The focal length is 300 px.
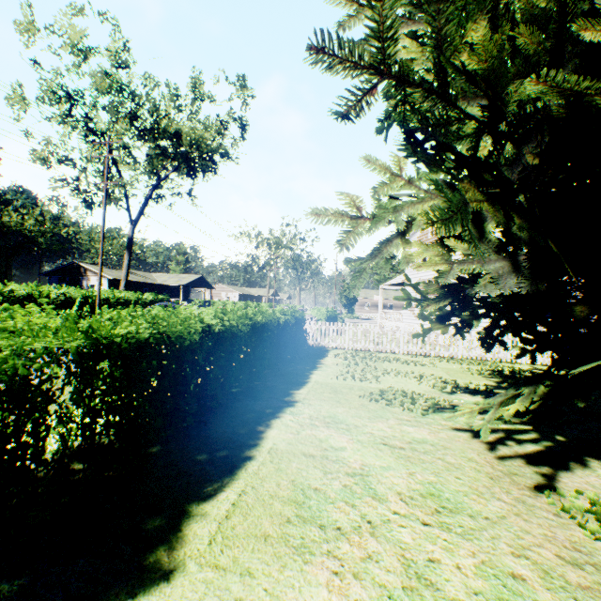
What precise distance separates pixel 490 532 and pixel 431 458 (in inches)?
53.2

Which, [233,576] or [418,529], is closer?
[233,576]

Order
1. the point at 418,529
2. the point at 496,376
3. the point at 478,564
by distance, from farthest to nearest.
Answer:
the point at 496,376
the point at 418,529
the point at 478,564

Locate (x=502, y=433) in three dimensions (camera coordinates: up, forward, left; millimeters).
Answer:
(-2282, 5160, -3475)

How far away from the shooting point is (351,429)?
498 cm

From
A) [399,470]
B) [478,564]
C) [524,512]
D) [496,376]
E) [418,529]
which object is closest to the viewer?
[478,564]

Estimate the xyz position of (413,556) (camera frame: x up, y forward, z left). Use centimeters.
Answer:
(-210, 246, -93)

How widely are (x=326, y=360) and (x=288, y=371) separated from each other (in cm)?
265

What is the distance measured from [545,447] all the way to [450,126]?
5037 millimetres

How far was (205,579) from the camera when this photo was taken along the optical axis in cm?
216

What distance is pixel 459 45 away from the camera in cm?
211

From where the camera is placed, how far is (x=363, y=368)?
10.0 meters

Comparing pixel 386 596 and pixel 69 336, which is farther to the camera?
pixel 69 336

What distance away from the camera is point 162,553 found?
2.36 metres

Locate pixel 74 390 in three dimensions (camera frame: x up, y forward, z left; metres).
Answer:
(-0.78, 2.63, 1.98)

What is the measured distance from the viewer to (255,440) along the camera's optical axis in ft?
14.4

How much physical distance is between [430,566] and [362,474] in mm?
1296

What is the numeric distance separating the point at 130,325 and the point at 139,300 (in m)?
26.2

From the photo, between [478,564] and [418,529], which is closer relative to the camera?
[478,564]

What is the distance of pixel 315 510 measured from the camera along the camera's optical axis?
2.96 meters

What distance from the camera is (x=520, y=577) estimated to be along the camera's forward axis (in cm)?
231

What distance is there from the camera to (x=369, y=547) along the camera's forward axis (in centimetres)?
254

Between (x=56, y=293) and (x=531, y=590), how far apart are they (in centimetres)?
2434
